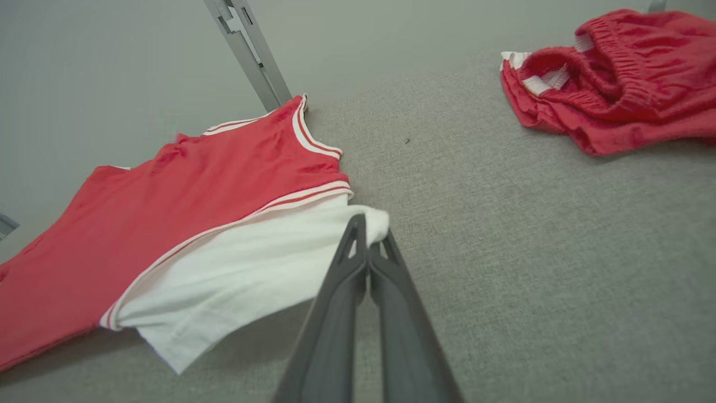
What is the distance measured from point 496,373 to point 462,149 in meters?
0.15

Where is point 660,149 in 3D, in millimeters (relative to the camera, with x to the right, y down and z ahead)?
(192, -32, 165)

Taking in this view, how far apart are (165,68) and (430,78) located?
2.094 feet

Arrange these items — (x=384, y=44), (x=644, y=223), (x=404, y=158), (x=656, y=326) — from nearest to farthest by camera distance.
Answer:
(x=656, y=326) < (x=644, y=223) < (x=404, y=158) < (x=384, y=44)

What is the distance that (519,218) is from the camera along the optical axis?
162 millimetres

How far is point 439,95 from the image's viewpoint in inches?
11.47

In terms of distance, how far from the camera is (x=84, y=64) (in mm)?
613

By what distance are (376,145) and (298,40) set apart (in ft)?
1.65

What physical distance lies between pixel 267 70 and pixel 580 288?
71.2cm

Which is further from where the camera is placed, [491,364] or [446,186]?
[446,186]

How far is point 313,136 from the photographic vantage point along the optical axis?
308 mm

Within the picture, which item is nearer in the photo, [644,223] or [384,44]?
[644,223]

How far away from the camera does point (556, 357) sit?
0.11 m

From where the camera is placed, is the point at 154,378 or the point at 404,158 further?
the point at 404,158

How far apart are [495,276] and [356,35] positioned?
25.12 inches

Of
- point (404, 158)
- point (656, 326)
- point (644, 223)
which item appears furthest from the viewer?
point (404, 158)

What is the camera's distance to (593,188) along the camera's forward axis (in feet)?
0.53

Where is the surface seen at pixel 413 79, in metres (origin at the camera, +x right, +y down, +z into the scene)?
(0.073, -0.151, 0.346)

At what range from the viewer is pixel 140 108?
2.259ft

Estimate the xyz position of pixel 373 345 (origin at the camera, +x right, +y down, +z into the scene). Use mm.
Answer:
(9, 74, 140)

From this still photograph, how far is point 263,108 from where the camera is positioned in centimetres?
71.9

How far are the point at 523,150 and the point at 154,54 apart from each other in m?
0.77

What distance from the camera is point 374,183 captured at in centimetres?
21.8
